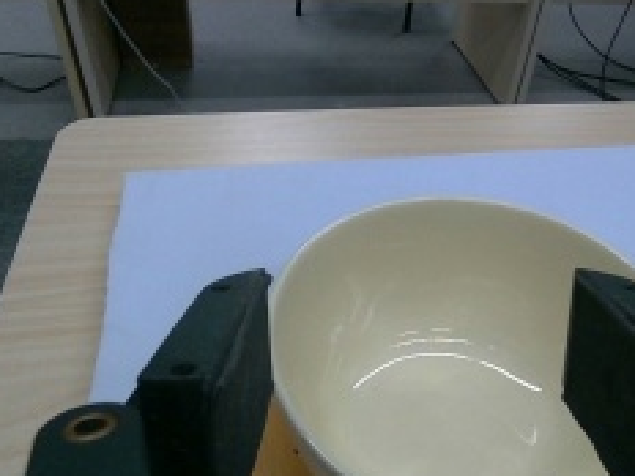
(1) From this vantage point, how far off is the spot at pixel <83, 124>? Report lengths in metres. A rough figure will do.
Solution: about 0.42 metres
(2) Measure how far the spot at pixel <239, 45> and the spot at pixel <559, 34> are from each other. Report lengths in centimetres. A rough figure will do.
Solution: about 123 centimetres
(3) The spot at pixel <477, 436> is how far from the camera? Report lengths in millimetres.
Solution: about 199 millimetres
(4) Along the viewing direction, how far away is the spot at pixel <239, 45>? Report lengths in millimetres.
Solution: about 2126 millimetres
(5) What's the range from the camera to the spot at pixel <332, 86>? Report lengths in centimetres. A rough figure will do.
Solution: about 192 centimetres
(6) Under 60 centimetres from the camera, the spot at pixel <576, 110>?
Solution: yes
